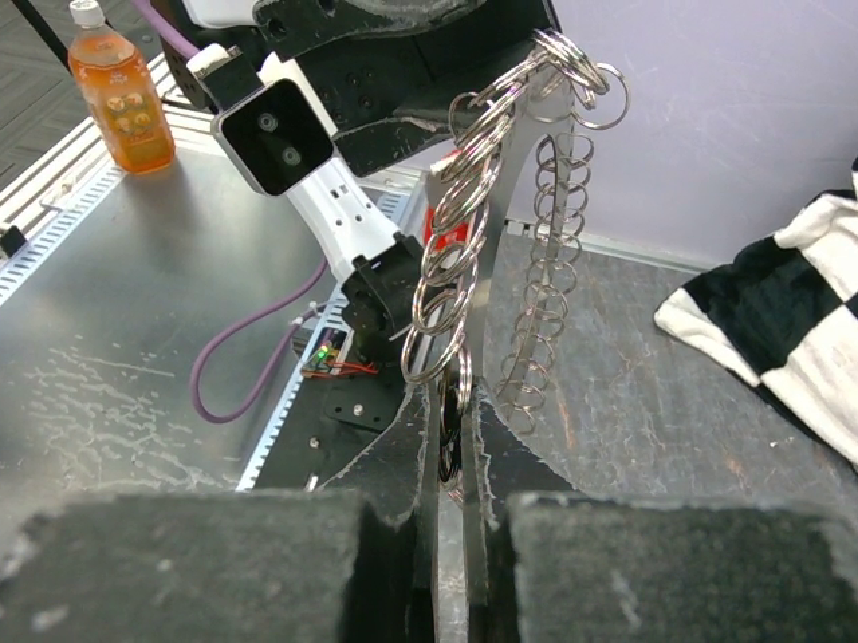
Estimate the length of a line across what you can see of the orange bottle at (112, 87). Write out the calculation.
Physical size ≈ 8.0 cm
Edges: (86, 100), (147, 70)
Size in the image = √((147 − 86)² + (100 − 70)²) = 68 px
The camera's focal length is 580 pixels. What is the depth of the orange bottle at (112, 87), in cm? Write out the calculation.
Distance = focal length × physical size / size in the image = 580 × 8.0 / 68 = 68.2 cm
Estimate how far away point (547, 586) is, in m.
0.031
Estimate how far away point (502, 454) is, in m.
0.094
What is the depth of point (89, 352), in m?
0.600
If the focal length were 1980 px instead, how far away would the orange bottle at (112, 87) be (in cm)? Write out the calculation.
Distance = focal length × physical size / size in the image = 1980 × 8.0 / 68 = 232.9 cm
